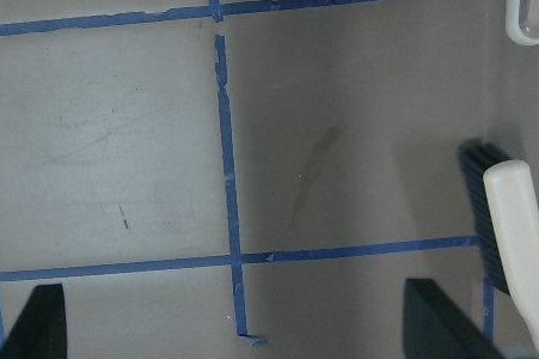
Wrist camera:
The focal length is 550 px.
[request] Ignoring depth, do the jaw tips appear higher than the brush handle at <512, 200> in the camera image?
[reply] No
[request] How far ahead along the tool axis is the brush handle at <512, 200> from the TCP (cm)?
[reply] Around 29 centimeters
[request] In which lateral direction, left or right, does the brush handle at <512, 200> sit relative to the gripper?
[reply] Right
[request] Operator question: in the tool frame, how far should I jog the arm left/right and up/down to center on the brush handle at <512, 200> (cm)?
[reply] 25 centimeters to the right, then 6 centimeters down
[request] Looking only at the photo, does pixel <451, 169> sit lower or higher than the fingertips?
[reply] Higher
